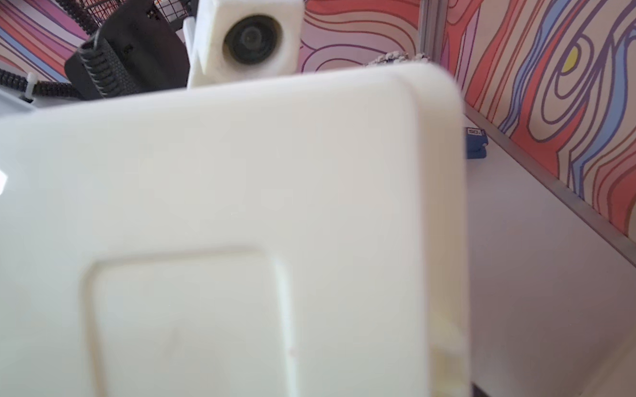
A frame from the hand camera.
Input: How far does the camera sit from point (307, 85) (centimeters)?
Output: 4.6 cm
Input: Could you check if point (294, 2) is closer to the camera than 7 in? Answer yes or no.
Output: yes
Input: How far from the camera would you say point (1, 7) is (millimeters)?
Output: 440 mm
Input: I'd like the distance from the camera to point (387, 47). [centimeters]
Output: 70.3 cm
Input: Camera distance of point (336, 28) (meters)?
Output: 0.641 m
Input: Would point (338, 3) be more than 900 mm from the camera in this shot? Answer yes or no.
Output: no
